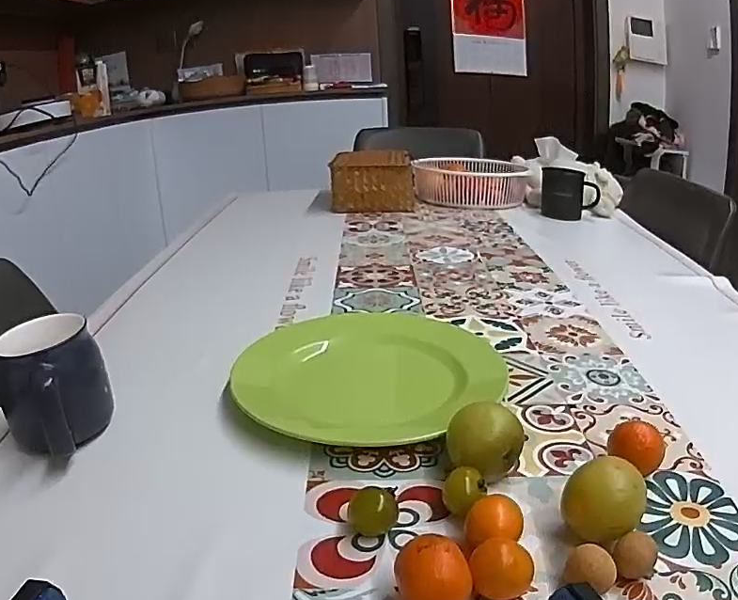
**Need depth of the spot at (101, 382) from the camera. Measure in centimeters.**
40 cm

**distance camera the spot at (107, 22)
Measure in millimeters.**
2130 mm

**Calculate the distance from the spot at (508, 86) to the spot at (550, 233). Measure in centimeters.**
175 cm

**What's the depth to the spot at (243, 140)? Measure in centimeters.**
208 cm

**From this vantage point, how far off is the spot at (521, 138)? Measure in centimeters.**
253 cm

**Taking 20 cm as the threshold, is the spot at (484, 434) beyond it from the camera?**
yes

